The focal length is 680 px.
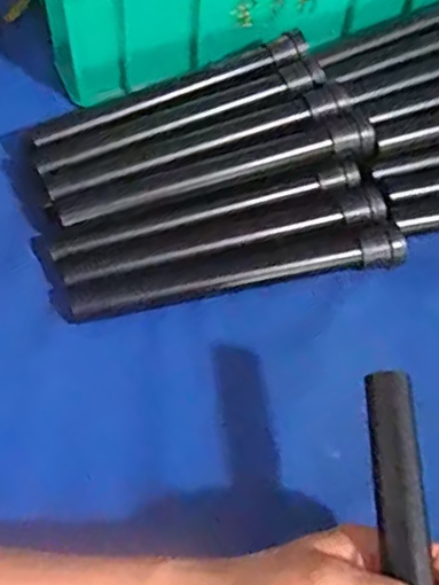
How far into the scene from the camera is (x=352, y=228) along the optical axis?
515 millimetres

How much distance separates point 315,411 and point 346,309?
8.1 cm

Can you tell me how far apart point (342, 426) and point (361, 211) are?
0.166 m

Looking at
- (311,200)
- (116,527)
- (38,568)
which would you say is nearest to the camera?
(38,568)

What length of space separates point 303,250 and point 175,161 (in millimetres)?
118

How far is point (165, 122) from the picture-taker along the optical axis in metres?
0.532

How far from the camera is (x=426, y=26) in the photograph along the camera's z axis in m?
0.612

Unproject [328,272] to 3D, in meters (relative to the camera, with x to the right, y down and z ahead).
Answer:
(0.080, -0.016, 0.507)

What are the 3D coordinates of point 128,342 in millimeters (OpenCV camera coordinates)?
(-64, 35, 487)

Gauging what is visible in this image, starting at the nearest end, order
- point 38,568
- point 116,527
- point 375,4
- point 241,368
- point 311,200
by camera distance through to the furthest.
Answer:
point 38,568 < point 116,527 < point 241,368 < point 311,200 < point 375,4

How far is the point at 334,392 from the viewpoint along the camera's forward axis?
461 millimetres

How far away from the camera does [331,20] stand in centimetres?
62.2

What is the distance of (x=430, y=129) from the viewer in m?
0.551

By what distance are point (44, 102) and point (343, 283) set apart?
1.006ft

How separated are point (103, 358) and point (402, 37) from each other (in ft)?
1.278

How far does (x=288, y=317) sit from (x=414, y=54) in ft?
0.910

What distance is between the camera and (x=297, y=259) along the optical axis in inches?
19.95

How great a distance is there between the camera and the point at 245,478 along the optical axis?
44.1cm

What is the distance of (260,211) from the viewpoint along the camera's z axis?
1.706ft

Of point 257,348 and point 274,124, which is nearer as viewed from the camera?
point 257,348

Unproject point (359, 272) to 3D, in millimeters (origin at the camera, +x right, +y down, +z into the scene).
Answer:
(104, -16, 510)

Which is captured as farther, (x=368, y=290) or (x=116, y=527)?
(x=368, y=290)
